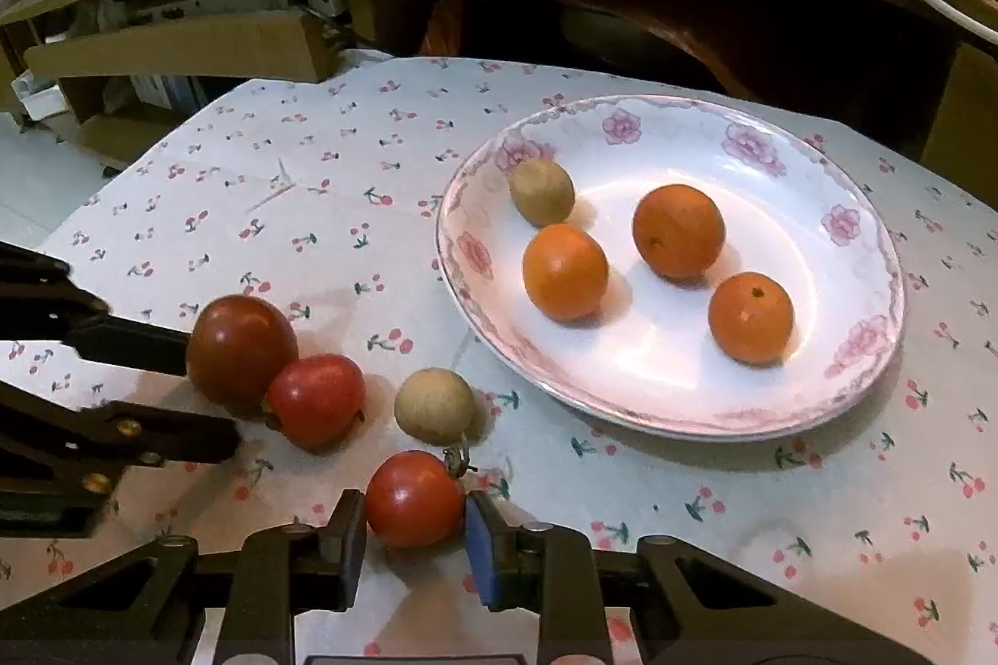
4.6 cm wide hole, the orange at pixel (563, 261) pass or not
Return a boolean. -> true
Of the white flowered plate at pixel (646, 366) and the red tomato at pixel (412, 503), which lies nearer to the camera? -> red tomato
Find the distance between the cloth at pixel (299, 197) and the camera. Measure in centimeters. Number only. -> 27.9
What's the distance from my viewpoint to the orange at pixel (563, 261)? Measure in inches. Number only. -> 7.0
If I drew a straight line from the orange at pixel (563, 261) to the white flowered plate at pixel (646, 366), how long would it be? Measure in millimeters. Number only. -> 46
